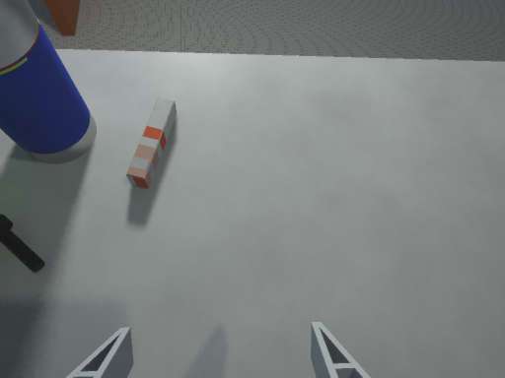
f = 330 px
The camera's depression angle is 67 degrees.
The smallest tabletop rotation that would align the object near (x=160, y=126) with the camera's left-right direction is 78 degrees.
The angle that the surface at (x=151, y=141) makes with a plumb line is 89 degrees.
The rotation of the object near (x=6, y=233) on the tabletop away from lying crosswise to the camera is 38 degrees.
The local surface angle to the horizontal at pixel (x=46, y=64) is 90 degrees.
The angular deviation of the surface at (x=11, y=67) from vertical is 1 degree.
